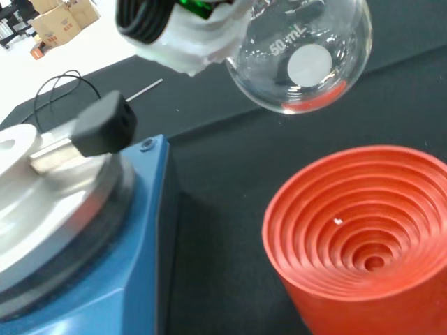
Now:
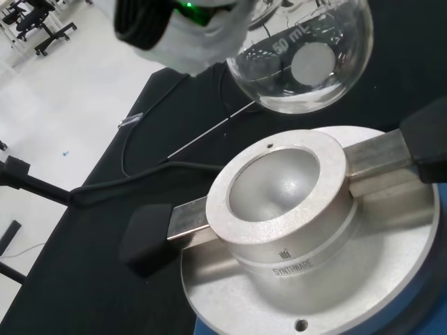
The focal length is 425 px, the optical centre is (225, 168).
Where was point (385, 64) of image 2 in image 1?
[189, 92]
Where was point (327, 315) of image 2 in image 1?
out of view
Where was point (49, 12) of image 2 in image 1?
out of view
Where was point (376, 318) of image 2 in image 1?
[23, 262]
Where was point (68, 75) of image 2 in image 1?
out of view
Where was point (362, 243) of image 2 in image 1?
[38, 210]
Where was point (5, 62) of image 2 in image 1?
out of view
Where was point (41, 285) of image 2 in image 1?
out of view
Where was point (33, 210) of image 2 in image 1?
out of view
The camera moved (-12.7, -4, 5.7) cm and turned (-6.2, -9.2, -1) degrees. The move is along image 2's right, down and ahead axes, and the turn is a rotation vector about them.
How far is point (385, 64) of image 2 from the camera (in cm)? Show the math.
Match in image 1: (189, 92)
Lens distortion: small
Corrected for the turn = (189, 92) rotated by (6.2, 9.2, 1) degrees = (259, 43)
Shift in x = 259 - 385 = -126 px
Pixels from centre = 259 - 225 = 34 px
Depth = (focal length * move right - pixels from centre * move ahead) / shift = (425 * (-12.7) - 34 * 5.7) / (-126) = (-5397.5 - 193.8) / (-126) = -5591.3 / (-126) = 44.4 cm
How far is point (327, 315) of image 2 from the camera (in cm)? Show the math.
Match in image 1: out of view, so can't triangulate
Depth by eye ~ 18.1 cm
